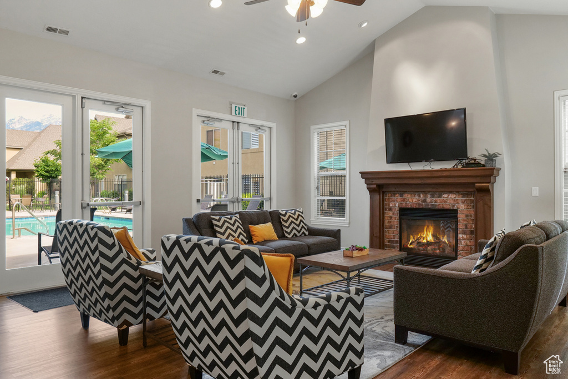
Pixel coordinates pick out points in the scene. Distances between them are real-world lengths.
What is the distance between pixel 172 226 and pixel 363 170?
10.7ft

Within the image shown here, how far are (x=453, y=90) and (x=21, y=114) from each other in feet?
17.6

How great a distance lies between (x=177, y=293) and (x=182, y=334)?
0.24m

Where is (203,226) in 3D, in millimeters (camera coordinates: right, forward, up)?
(-1008, 4945, -467)

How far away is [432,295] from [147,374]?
1.90 metres

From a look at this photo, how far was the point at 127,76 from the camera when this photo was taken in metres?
5.23

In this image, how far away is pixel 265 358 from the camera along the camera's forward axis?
1.79m

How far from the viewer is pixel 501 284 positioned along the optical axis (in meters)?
2.40

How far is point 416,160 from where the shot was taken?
222 inches

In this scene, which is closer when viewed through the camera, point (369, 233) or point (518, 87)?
point (518, 87)

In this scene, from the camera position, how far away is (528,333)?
92.1 inches

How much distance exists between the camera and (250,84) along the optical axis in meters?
6.62

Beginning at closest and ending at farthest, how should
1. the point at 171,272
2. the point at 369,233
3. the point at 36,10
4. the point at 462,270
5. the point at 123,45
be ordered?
the point at 171,272 → the point at 462,270 → the point at 36,10 → the point at 123,45 → the point at 369,233

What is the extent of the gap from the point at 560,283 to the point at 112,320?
3253 mm

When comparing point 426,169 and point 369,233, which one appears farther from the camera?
point 369,233

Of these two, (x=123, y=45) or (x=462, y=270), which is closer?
(x=462, y=270)

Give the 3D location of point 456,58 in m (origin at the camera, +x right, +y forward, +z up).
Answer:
(2.36, 5.36, 1.78)

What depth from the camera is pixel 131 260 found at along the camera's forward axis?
113 inches

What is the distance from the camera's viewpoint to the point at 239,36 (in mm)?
5266

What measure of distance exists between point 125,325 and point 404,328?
6.65 feet

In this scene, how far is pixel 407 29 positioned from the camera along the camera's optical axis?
5.82 meters

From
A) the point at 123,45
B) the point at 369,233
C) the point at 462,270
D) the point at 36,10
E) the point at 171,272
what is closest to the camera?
the point at 171,272

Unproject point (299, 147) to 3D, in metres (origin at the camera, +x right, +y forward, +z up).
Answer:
(0.29, 7.60, 0.81)
